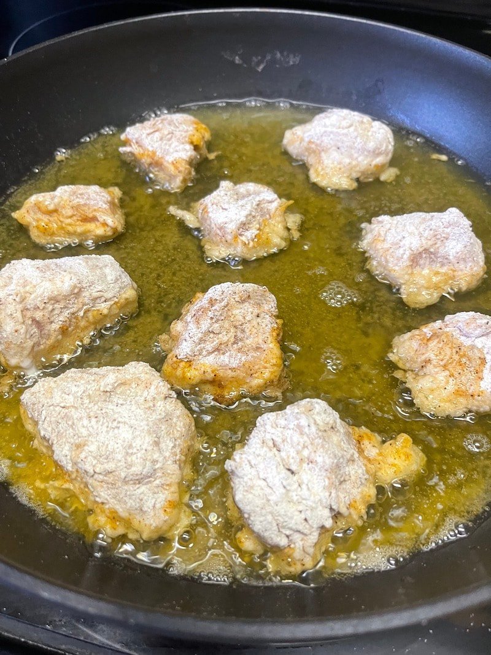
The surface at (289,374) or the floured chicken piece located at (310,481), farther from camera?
Looks like the surface at (289,374).
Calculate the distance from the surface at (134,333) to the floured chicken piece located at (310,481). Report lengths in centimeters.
approx 10.6 cm
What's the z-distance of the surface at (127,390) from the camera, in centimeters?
Around 28.7 cm.
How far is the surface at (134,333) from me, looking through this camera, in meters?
Somewhere near 0.327 m.
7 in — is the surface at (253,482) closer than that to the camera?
no
